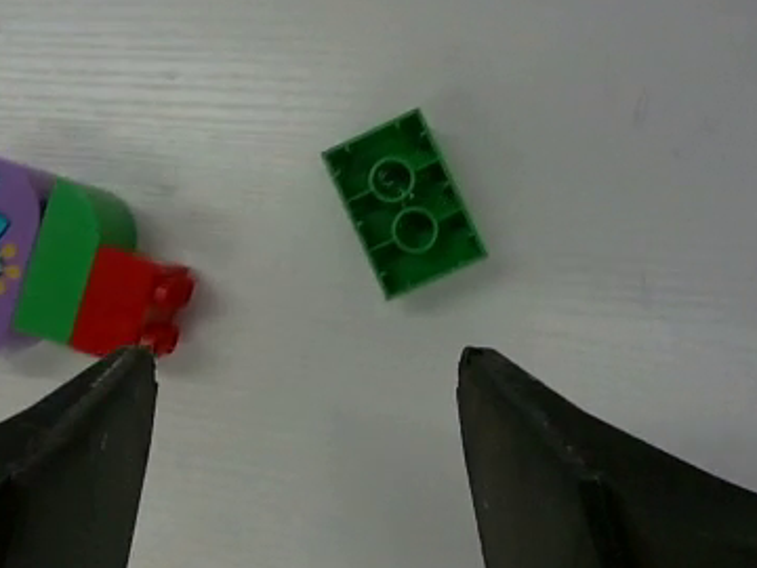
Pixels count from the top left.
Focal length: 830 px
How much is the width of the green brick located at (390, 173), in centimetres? 3.2 cm
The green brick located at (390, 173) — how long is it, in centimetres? 4.7 cm
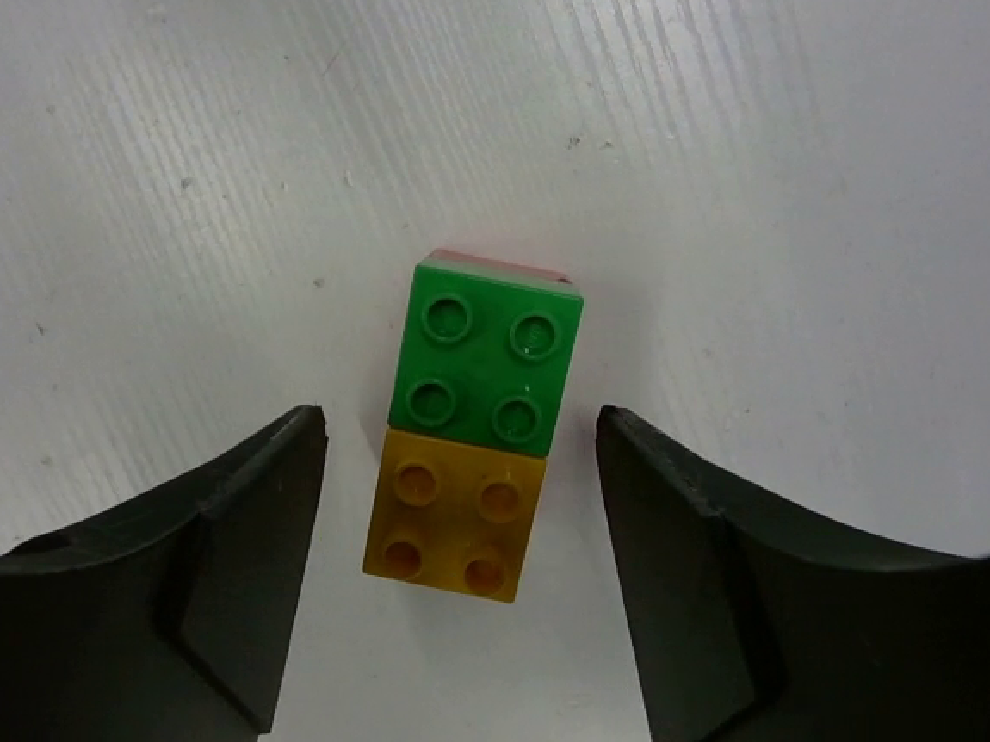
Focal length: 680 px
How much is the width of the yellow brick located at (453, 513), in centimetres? 3.1 cm
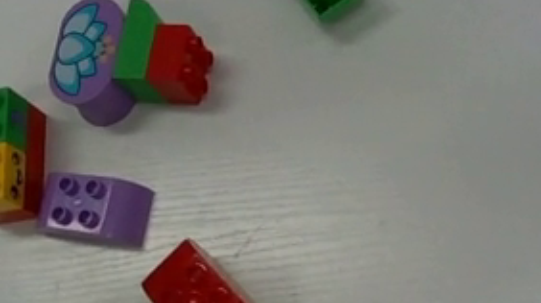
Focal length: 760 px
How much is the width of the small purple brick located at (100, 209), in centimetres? 3.3 cm
